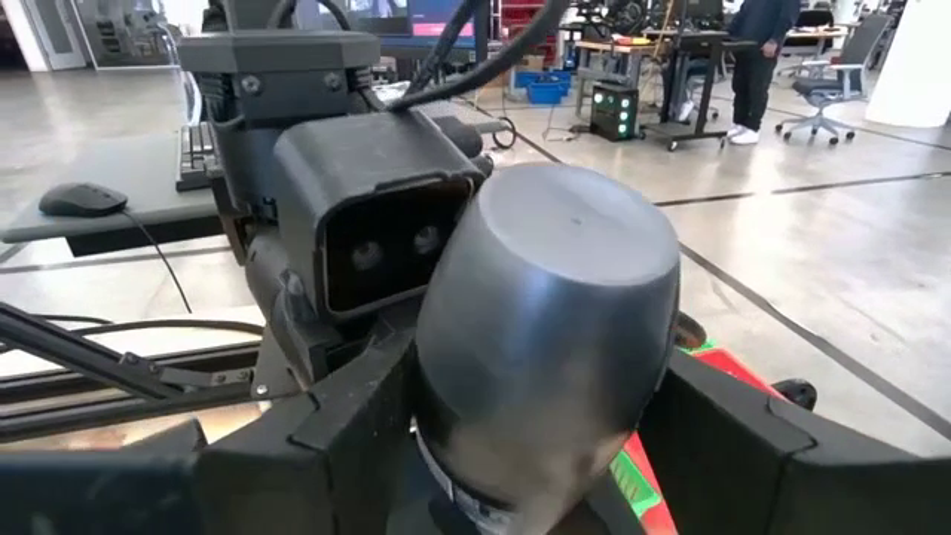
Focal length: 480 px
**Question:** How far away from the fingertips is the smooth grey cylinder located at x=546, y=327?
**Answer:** The fingertips are 1.4 inches from the smooth grey cylinder located at x=546, y=327.

